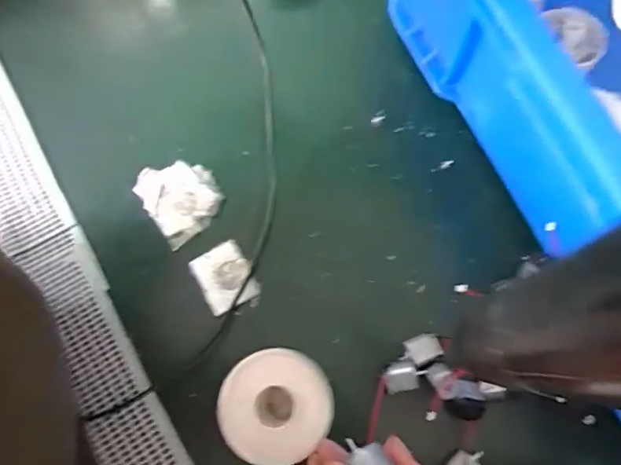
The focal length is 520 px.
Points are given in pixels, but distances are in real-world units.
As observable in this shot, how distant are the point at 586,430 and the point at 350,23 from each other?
35.6 centimetres

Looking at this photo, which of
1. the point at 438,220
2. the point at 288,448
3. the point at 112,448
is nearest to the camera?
the point at 288,448

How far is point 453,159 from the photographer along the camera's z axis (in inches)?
15.80

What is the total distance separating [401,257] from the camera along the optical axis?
38.6 cm

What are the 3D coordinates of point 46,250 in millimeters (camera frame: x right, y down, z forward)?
(-196, 14, 387)

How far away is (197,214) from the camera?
0.395 meters

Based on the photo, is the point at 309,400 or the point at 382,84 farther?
the point at 382,84

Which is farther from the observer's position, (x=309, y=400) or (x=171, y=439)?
(x=171, y=439)

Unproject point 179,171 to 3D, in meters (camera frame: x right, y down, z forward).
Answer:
(-0.102, -0.048, 0.406)

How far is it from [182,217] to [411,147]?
185 millimetres

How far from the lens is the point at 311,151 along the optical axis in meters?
0.410

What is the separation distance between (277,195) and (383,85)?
0.127 m

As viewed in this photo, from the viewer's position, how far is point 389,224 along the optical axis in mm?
394

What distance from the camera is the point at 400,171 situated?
40.3 centimetres

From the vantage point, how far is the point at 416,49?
1.331ft

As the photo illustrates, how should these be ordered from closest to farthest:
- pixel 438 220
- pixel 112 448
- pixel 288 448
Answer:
pixel 288 448, pixel 112 448, pixel 438 220

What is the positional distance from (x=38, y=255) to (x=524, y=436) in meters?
0.371

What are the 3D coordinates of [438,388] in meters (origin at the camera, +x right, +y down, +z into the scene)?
(0.083, 0.102, 0.339)

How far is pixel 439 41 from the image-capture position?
384 millimetres

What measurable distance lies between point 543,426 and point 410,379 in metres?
0.099

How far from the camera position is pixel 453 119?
41.2cm

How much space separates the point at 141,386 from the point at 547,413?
0.915ft
